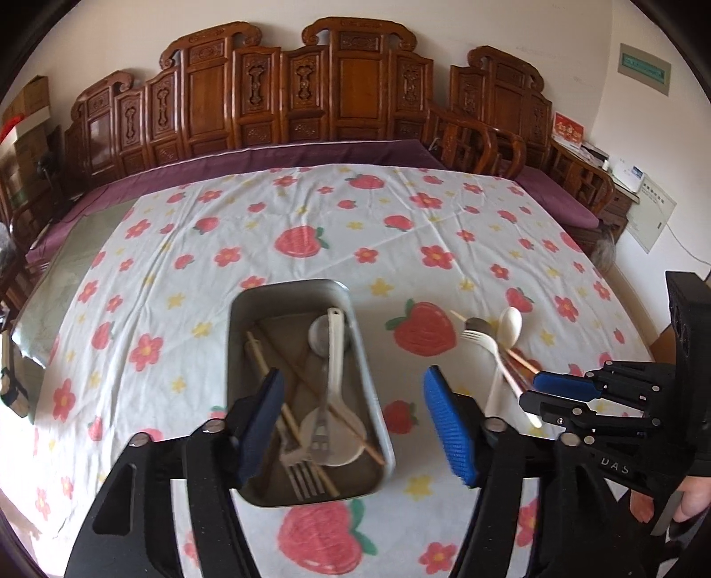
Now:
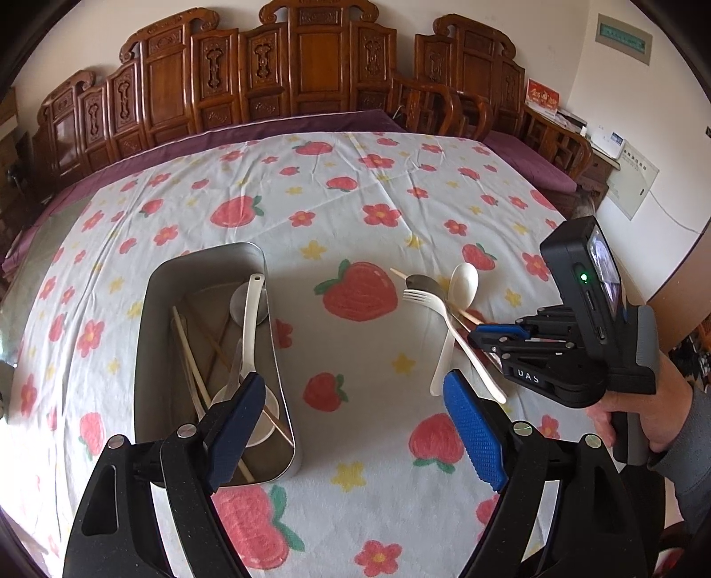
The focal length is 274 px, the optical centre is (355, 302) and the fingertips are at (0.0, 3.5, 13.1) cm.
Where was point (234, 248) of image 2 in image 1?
[317, 283]
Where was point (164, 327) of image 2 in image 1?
[238, 351]
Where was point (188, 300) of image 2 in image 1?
[262, 326]
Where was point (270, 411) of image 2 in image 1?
[358, 433]
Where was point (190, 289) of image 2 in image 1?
[265, 316]
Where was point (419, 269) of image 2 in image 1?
[473, 311]
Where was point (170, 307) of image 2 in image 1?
[245, 331]
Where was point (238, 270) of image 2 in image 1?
[319, 304]
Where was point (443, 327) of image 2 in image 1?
[492, 362]
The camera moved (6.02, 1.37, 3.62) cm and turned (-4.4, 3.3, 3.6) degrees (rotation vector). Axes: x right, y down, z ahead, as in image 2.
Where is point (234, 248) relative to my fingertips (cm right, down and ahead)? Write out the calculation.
Same point in image 1: (317, 283)
Lens distortion: too large to triangulate
Estimated depth ≈ 24.3 cm
Right of the camera ≈ -11.6 cm
Down from the camera ≈ -5.3 cm
Offset = (right, down, depth) − fingertips = (-11.6, -5.3, 24.3) − (0.0, 3.5, 13.1) = (-11.6, -8.8, 11.2) cm
Between the fingers? no
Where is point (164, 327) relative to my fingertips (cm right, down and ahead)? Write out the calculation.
Same point in image 1: (238, 351)
Lens distortion: too large to triangulate
Estimated depth ≈ 22.4 cm
Right of the camera ≈ -19.0 cm
Down from the camera ≈ 2.5 cm
Offset = (right, down, depth) − fingertips = (-19.0, 2.5, 22.4) − (0.0, 3.5, 13.1) = (-19.0, -1.0, 9.3) cm
Between the fingers? no
